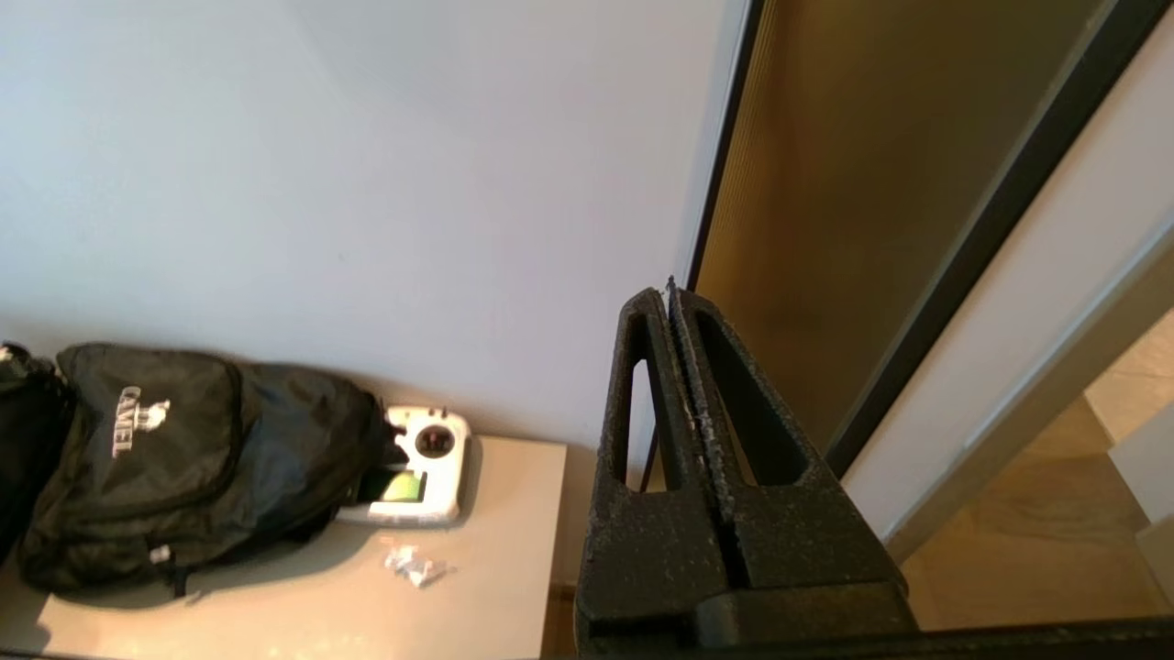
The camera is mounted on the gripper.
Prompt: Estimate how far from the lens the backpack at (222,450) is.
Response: Approx. 29.0 in

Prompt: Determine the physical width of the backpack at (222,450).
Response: Approx. 14.1 in

